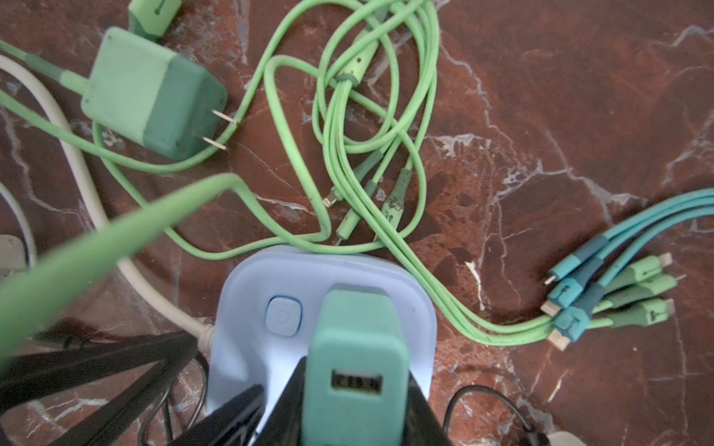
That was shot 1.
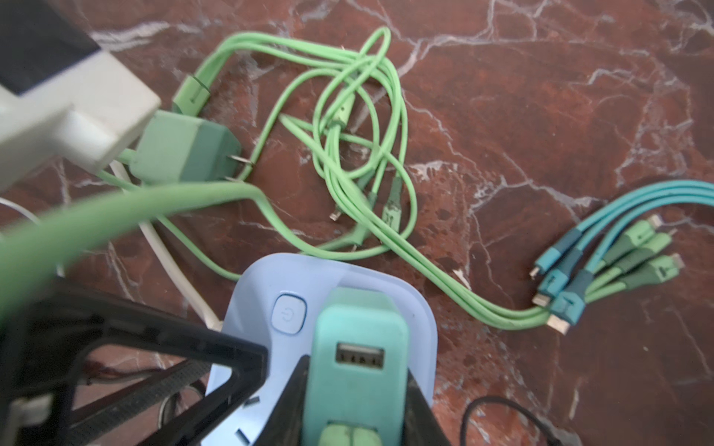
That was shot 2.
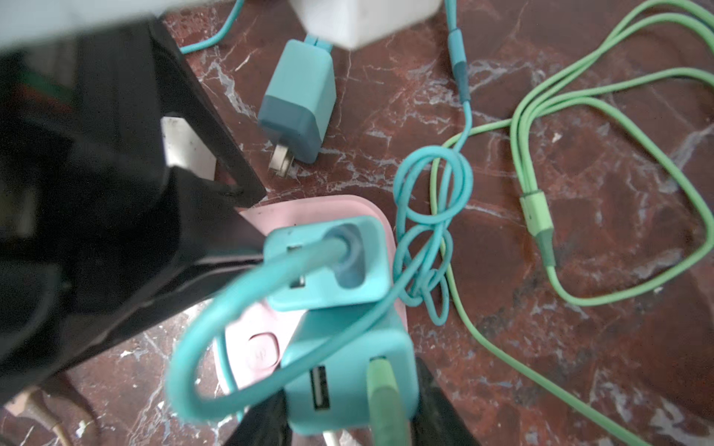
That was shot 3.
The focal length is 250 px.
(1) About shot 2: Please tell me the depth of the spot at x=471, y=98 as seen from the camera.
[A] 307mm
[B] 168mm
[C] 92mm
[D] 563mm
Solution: B
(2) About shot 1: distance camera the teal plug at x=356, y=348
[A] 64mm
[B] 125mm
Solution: A
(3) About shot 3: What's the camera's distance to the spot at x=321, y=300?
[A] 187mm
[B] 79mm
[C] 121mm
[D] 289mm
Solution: B
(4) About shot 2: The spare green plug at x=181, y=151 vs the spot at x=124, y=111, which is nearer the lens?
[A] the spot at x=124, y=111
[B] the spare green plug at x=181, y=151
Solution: A
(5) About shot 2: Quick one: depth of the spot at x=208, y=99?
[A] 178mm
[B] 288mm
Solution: A
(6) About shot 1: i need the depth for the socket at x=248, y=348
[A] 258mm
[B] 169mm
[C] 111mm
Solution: C
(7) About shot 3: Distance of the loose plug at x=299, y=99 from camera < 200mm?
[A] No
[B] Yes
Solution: B
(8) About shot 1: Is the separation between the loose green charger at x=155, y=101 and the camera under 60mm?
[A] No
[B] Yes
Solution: A
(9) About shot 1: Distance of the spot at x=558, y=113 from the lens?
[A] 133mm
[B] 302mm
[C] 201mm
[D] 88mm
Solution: A
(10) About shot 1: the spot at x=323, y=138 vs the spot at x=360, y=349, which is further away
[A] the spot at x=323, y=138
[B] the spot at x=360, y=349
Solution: A
